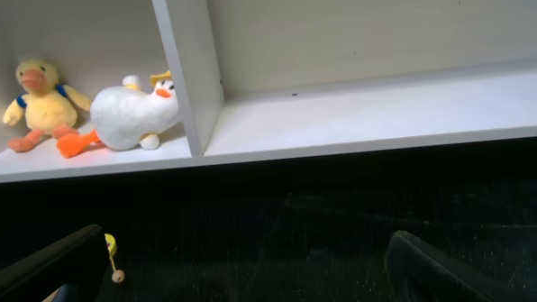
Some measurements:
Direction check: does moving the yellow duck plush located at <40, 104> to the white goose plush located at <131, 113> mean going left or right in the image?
right
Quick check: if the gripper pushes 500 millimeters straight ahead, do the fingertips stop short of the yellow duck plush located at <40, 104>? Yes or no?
no
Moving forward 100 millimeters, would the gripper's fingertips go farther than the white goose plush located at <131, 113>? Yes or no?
no
